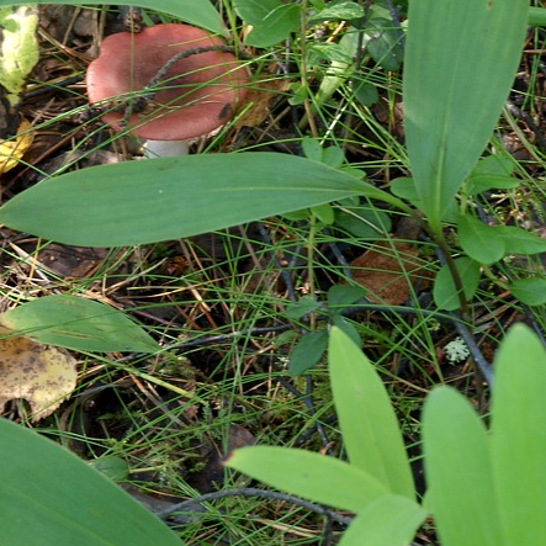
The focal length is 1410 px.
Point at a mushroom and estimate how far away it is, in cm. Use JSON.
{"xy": [167, 85], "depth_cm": 56.5}
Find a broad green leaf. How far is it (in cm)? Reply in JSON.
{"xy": [174, 196], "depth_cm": 45.4}
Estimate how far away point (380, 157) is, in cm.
57.5
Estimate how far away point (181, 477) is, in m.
0.512
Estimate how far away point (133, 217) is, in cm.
45.3
